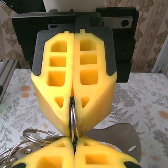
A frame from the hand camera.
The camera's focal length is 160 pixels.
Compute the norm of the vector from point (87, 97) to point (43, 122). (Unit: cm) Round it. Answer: 40
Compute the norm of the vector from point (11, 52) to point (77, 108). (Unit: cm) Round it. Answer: 73
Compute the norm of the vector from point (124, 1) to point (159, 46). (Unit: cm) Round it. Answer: 30
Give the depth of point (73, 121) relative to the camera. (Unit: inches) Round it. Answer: 3
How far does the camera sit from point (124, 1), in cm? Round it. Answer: 66
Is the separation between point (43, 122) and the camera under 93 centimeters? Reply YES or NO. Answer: YES
